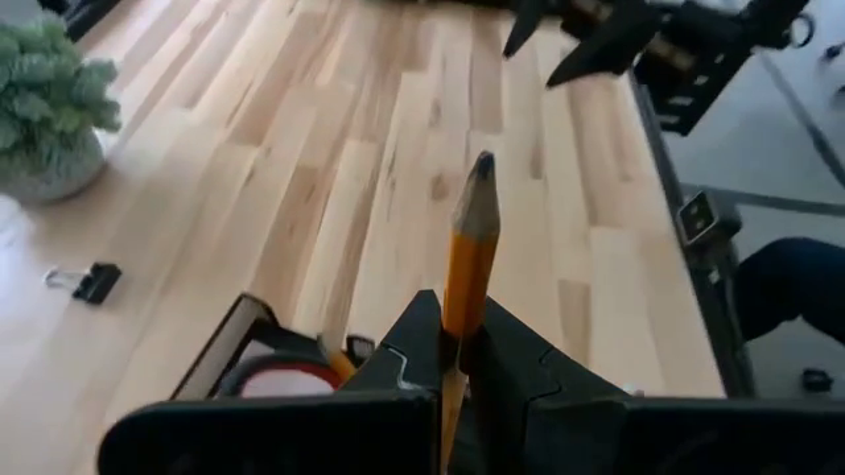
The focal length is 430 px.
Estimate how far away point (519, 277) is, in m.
0.40
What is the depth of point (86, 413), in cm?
29.4
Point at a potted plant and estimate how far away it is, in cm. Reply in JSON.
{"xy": [57, 106], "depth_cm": 32.8}
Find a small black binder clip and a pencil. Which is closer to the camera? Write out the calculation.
Small black binder clip: at (89, 284), depth ~ 34.2 cm
Pencil: at (477, 224), depth ~ 7.6 cm
Comparison: 7.6 < 34.2
Closer to the camera: pencil
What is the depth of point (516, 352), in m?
0.07
